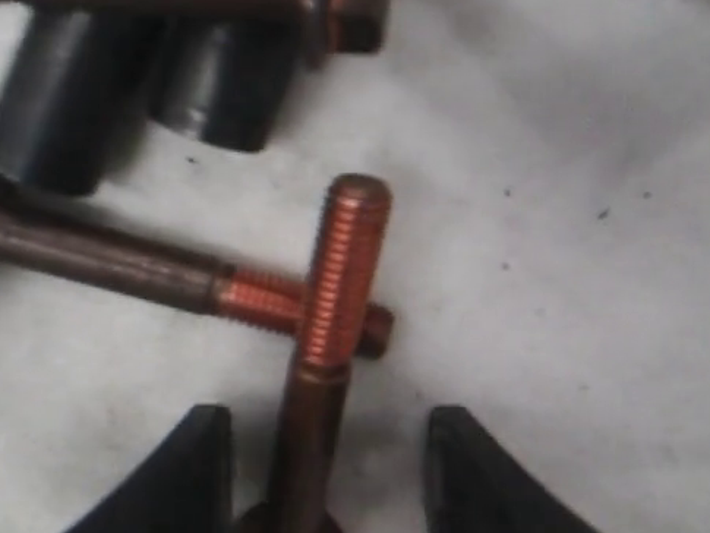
Which of the spot at (498, 117) and the spot at (62, 495) is at the greater distance from the camera?
(A) the spot at (498, 117) (B) the spot at (62, 495)
Answer: B
If I'm looking through this camera, how far away is the copper bolt at (308, 406)?
(A) 11.4 cm (B) 7.0 cm
Answer: A
Distance from the copper bolt at (308, 406) to the spot at (62, 495)?
(A) 12.1 cm (B) 25.6 cm (C) 5.8 cm
Answer: C
Depth reading at the spot at (697, 194)?
(A) 2.5 cm (B) 5.4 cm (C) 11.7 cm
Answer: C
